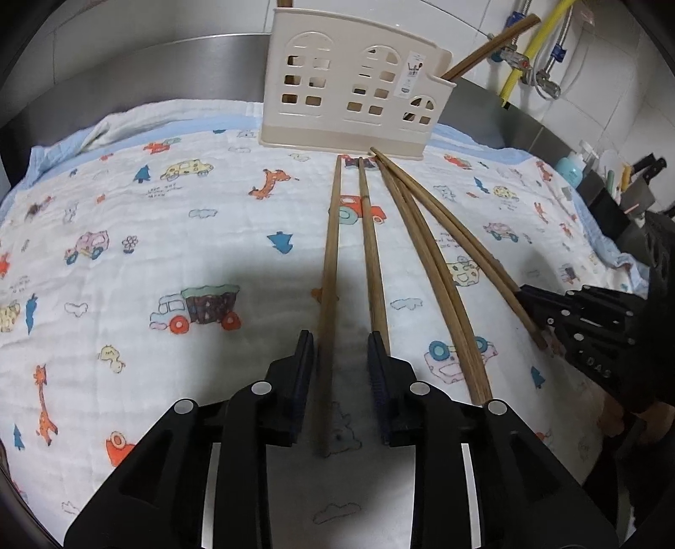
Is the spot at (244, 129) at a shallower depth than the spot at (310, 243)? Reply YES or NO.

NO

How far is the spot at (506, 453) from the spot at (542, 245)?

11.9 in

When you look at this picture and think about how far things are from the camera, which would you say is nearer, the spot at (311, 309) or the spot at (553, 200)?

The spot at (311, 309)

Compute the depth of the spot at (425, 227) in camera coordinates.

7.8 in

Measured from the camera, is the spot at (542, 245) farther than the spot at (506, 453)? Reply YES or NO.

YES

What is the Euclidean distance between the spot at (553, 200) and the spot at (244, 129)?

21.5 in

